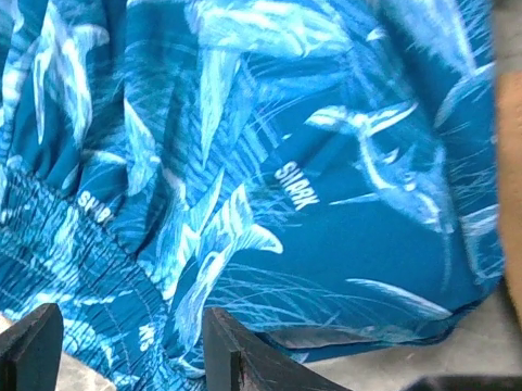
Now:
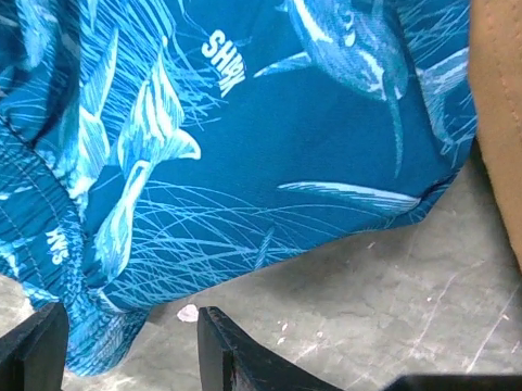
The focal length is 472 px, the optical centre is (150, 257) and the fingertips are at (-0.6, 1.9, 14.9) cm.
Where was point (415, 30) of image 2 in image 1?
[456, 185]
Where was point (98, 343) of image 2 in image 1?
out of view
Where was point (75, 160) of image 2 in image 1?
[170, 268]
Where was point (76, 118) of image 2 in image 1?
[174, 235]
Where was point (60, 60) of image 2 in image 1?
[159, 189]
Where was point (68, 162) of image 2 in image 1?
[164, 269]
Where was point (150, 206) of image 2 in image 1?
[231, 282]
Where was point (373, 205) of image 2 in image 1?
[418, 311]
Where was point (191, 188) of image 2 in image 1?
[271, 272]
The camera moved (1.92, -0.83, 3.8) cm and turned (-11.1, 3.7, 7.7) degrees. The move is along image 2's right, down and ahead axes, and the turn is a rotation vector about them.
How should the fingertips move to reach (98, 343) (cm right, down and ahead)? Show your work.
Match in image 1: out of view, so can't triangulate
Estimated depth ≈ 18.1 cm
Right of the camera = (x - centre x) * depth / focal length = (98 - 150) * 18.1 / 472 = -2.0 cm
Down from the camera = (y - centre y) * depth / focal length = (343 - 257) * 18.1 / 472 = 3.3 cm
From the fingertips = (right, down, depth) - fingertips = (-2.0, 3.3, 18.1) - (-0.6, 1.9, 14.9) = (-1.4, 1.4, 3.2) cm
Between the fingers? no
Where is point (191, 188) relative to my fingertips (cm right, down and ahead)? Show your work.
Match in image 1: (271, 272)
Lens distortion: small
Corrected for the turn = (271, 272) rotated by (11.1, -3.7, -7.7) degrees = (235, 166)
Parallax in x = 235 - 191 = 44 px
Pixels from centre = 235 - 150 = 85 px
Depth = (focal length * move right - pixels from centre * move ahead) / parallax = (472 * 1.92 - 85 * 3.8) / 44 = (906.24 - 323) / 44 = 583.24 / 44 = 13.3 cm
Right of the camera = (x - centre x) * depth / focal length = (191 - 150) * 13.3 / 472 = 1.2 cm
Down from the camera = (y - centre y) * depth / focal length = (188 - 257) * 13.3 / 472 = -1.9 cm
From the fingertips = (right, down, depth) - fingertips = (1.2, -1.9, 13.3) - (-0.6, 1.9, 14.9) = (1.8, -3.8, -1.6) cm
Between the fingers? no
